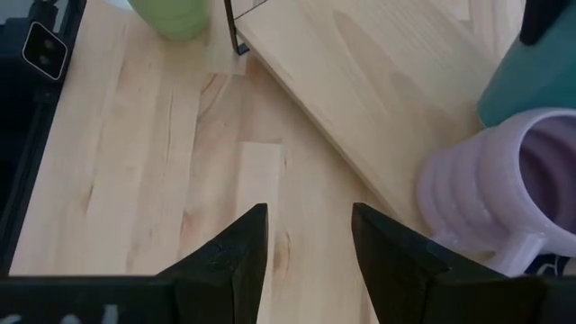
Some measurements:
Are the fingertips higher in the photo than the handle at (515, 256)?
Yes.

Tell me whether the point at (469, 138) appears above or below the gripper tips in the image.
The point at (469, 138) appears above the gripper tips in the image.

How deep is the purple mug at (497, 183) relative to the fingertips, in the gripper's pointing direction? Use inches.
The purple mug at (497, 183): 2.1 inches.

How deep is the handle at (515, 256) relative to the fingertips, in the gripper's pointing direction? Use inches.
The handle at (515, 256): 1.3 inches.

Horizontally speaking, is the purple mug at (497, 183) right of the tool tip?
Yes.

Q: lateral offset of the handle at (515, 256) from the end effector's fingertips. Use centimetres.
From here, 11.4 centimetres to the right.

